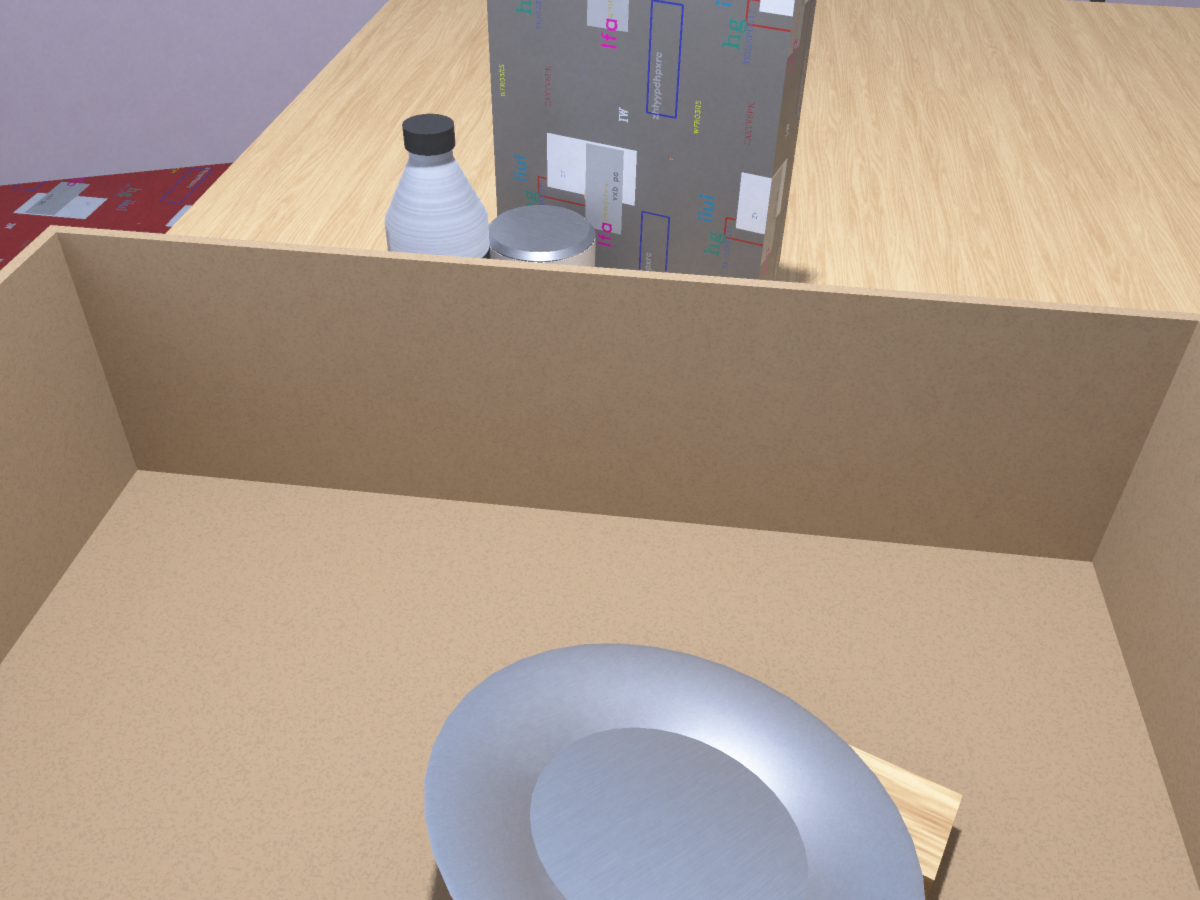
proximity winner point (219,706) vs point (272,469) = point (219,706)
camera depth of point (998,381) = 55 cm
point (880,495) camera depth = 61 cm
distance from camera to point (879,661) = 57 cm
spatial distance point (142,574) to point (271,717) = 14 cm
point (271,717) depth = 53 cm
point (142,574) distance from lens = 60 cm
